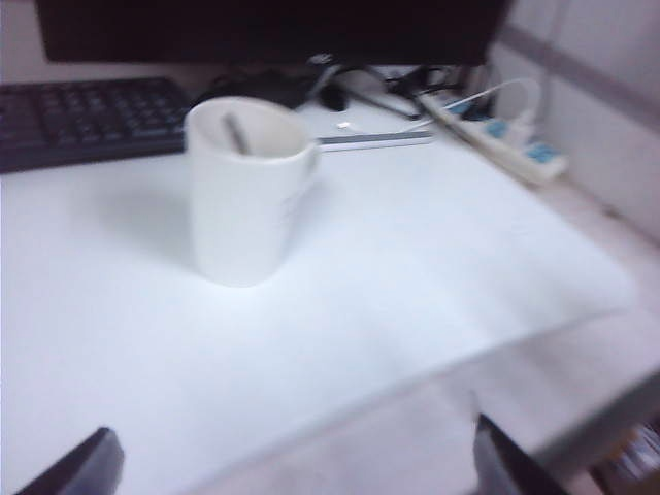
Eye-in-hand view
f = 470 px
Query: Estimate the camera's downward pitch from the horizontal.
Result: 40°
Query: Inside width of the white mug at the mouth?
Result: 0.078 m
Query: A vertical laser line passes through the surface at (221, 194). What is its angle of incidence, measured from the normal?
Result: 85°
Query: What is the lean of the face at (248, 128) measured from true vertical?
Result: 3°
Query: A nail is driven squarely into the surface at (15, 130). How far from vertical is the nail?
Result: 1°
